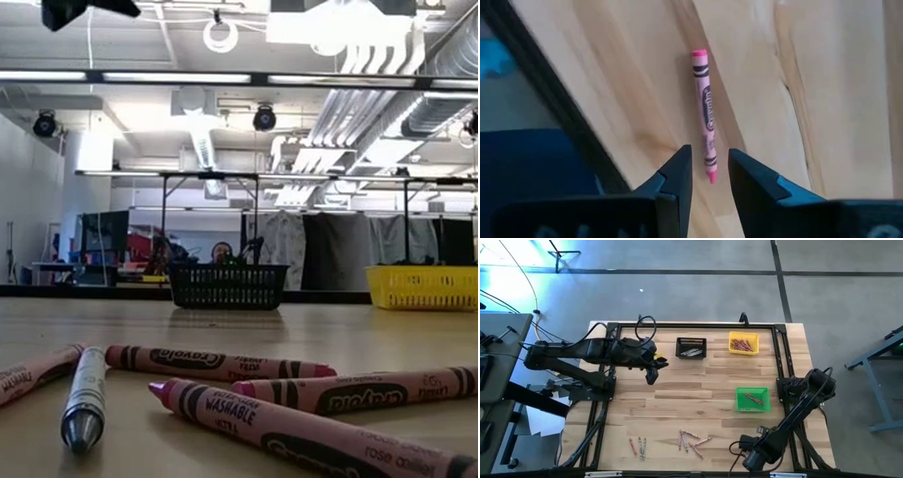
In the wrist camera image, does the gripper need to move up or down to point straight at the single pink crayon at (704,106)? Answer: up
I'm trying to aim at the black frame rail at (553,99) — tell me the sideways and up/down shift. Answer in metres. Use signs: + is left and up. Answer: [0.108, 0.018]
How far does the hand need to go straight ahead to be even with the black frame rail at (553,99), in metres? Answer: 0.044
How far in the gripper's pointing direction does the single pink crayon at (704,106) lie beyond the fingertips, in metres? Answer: 0.029
